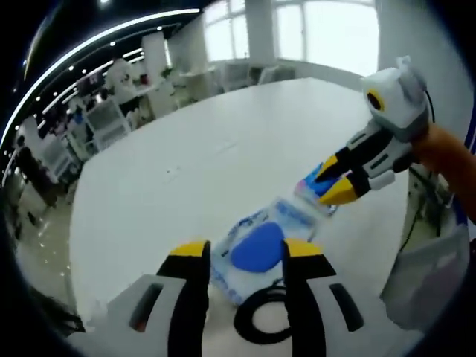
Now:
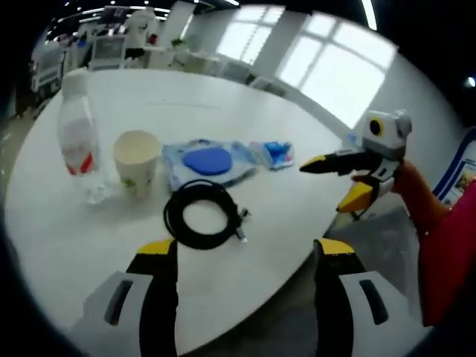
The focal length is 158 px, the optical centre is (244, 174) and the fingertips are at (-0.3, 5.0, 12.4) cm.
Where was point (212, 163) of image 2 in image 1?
[264, 252]
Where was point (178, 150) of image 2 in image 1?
[222, 254]
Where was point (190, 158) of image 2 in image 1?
[239, 257]
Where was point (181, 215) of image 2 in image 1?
[251, 322]
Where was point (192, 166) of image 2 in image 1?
[244, 267]
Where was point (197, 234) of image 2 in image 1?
[269, 335]
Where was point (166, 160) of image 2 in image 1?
[215, 273]
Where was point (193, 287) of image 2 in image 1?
out of view
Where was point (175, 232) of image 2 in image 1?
[247, 336]
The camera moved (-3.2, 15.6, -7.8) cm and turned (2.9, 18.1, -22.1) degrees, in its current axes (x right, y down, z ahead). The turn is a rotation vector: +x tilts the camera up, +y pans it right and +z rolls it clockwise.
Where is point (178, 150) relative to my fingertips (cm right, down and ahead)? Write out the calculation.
Same point in image 1: (222, 254)
Lens distortion: too large to triangulate
Depth ~ 28.5 cm
Right of the camera ~ -12.7 cm
Down from the camera ~ -4.6 cm
From the fingertips = (right, down, depth) - fingertips = (-12.7, -4.6, 28.5) - (-0.3, 5.0, 12.4) = (-12.4, -9.6, 16.1) cm
Between the fingers? no
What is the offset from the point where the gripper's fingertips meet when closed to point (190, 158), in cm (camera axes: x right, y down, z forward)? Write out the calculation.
Same point in image 1: (239, 257)
Lens distortion: too large to triangulate
Depth ~ 29.0 cm
Right of the camera ~ -10.2 cm
Down from the camera ~ -3.1 cm
From the fingertips = (right, down, depth) - fingertips = (-10.2, -3.1, 29.0) - (-0.3, 5.0, 12.4) = (-9.9, -8.1, 16.6) cm
Between the fingers? no
